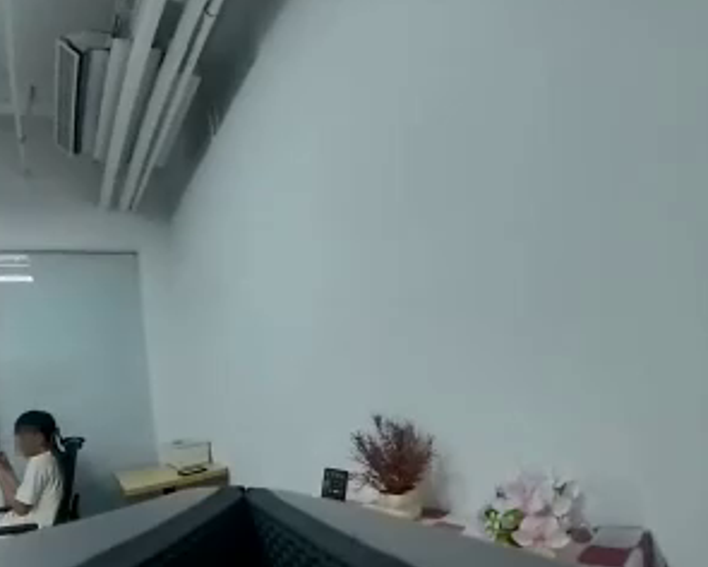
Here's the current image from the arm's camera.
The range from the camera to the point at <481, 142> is 0.83 metres.
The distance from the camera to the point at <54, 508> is 1.18 metres.
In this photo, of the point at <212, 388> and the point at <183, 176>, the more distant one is the point at <183, 176>.
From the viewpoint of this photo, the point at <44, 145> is 2.16 metres away.
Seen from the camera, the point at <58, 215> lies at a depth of 2.11 metres.
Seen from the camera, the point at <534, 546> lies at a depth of 0.43 metres.
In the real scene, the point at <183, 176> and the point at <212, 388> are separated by 1.56 metres, point to point.
